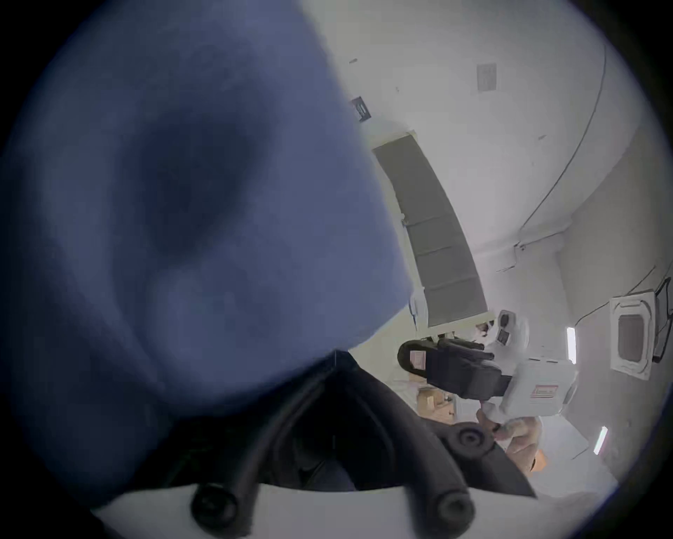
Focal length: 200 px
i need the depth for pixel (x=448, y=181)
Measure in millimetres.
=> Roughly 1568 mm.
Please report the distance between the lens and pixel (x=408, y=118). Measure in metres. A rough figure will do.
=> Around 0.97 m.
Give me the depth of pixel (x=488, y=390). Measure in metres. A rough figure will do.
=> Close to 0.13 m.
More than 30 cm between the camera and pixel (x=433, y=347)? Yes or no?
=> No
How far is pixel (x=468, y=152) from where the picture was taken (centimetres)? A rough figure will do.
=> Approximately 122 cm.
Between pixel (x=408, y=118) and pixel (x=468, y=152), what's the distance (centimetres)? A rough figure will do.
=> roughly 69 cm
